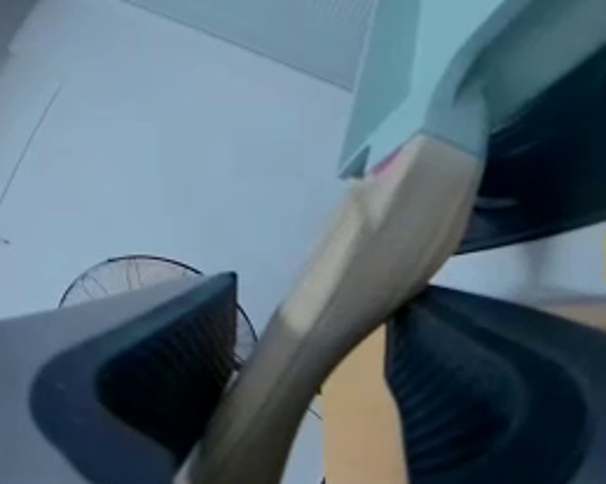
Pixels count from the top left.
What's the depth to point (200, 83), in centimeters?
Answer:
Maybe 151 centimeters.
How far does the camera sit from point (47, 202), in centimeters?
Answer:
Somewhere near 154 centimeters.
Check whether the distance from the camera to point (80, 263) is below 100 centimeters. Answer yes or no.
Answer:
no
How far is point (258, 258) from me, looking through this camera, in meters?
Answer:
About 1.61 meters from the camera.
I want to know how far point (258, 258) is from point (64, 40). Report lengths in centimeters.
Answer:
I get 154 centimeters.
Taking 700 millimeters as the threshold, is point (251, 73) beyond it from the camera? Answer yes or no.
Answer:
yes
